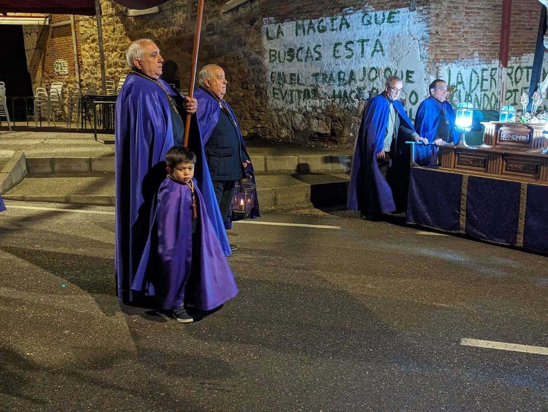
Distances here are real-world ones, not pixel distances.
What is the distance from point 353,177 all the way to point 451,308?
11.5 ft

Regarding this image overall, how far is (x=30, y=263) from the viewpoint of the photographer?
18.1 feet

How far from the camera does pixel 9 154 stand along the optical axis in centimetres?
1027

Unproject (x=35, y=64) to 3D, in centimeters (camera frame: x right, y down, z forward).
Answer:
(-826, -490, 1997)

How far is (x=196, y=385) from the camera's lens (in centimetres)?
336

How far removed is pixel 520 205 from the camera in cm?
620

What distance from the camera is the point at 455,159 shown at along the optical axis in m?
6.99

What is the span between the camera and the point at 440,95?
792 centimetres

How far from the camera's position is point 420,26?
10.3m

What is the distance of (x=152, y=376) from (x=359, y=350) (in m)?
1.35

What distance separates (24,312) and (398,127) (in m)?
5.34

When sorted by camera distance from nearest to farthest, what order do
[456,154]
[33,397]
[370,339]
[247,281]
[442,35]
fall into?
[33,397] → [370,339] → [247,281] → [456,154] → [442,35]

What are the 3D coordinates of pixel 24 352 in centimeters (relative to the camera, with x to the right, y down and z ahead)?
(-163, 96, 375)

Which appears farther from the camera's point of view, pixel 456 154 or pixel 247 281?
pixel 456 154

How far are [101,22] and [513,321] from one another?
15.8m

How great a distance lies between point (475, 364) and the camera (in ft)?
12.0

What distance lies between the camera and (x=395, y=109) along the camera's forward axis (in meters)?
7.68

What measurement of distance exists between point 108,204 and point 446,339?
5705mm

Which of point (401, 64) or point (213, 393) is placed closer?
point (213, 393)

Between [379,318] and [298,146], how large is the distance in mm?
8292

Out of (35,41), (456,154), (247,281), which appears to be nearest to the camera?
(247,281)

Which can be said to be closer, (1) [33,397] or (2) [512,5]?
(1) [33,397]

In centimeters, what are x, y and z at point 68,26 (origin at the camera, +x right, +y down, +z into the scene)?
(-650, -566, 1817)
